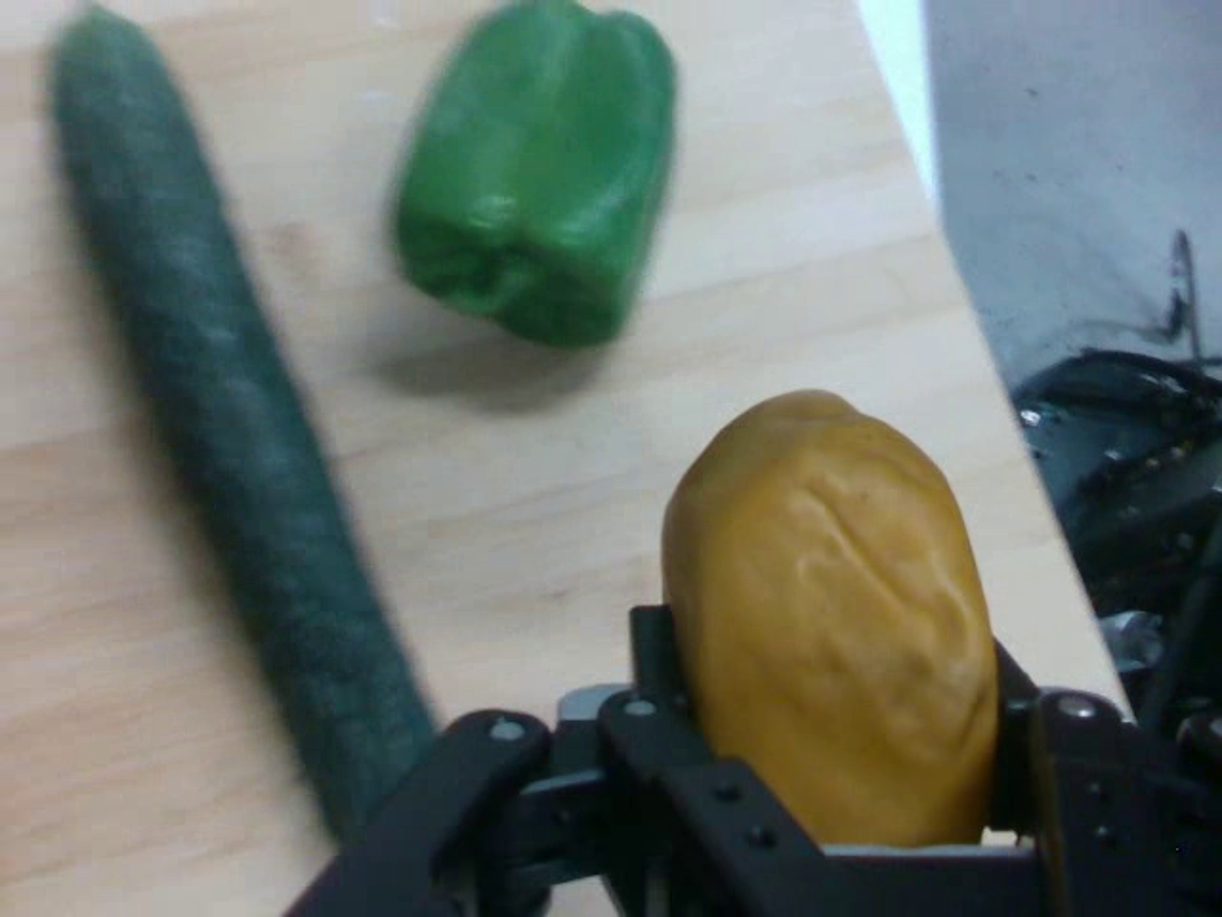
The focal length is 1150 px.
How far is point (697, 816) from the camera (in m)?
0.105
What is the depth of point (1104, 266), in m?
0.941
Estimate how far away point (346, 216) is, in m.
0.330
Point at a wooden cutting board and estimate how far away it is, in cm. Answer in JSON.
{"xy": [506, 469], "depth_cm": 31.8}
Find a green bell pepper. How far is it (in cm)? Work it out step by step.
Position in the image: (537, 170)
Opposite edges: (417, 130), (662, 199)
Apparent size = √((662 - 417)² + (199 - 130)²) = 255 px
Physical size ≈ 6.1 cm
Distance from the camera = focal length · physical size / apparent size = 1150 · 6.1 / 255 = 27.5 cm
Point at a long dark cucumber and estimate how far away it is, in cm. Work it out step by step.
Position in the image: (239, 438)
Opposite edges: (166, 443), (294, 392)
Apparent size = √((294 - 166)² + (443 - 392)²) = 138 px
Physical size ≈ 3.4 cm
Distance from the camera = focal length · physical size / apparent size = 1150 · 3.4 / 138 = 28.3 cm
